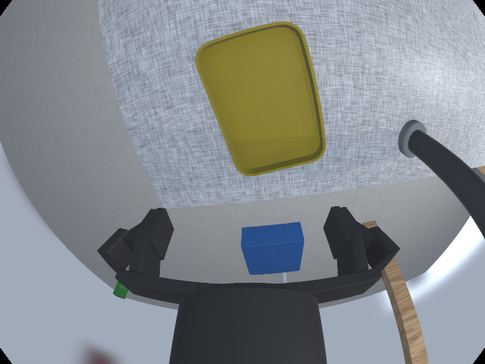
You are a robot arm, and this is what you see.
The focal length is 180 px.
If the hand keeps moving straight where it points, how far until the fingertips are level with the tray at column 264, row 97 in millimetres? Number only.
235
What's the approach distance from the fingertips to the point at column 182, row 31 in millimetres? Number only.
242
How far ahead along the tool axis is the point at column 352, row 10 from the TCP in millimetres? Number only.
235
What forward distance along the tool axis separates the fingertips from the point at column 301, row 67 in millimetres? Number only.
234
